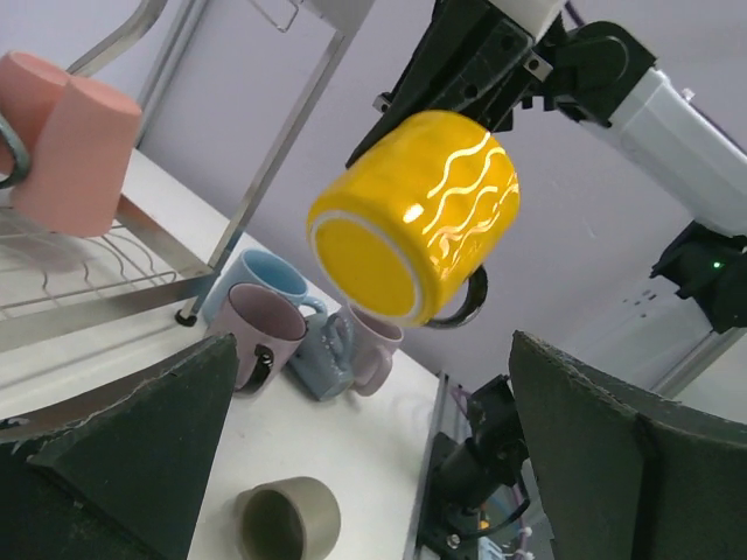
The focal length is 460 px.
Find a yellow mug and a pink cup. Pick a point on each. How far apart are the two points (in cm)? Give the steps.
Yellow mug: at (405, 228), depth ≈ 19.8 cm
Pink cup: at (71, 191), depth ≈ 40.9 cm
Difference in the image plane ≈ 29.3 cm
Depth difference = 40.9 - 19.8 = 21.1 cm
Distance = sqrt(difference in the image plane^2 + depth difference^2) = sqrt(29.3^2 + 21.1^2) = 36.1 cm
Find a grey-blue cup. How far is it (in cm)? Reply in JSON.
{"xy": [258, 267], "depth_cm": 55.8}
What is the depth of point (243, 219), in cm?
46.8
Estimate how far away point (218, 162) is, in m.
0.84
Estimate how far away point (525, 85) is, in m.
0.29
